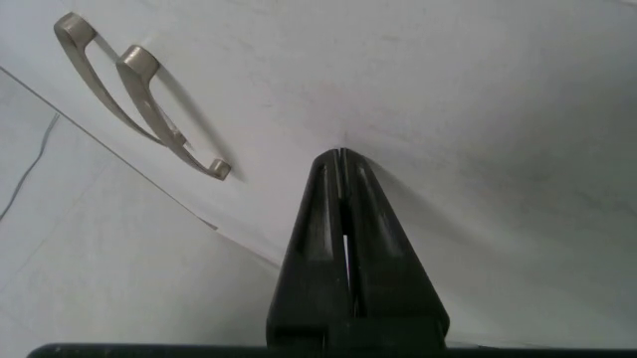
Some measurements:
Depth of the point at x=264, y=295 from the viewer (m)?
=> 0.774 meters
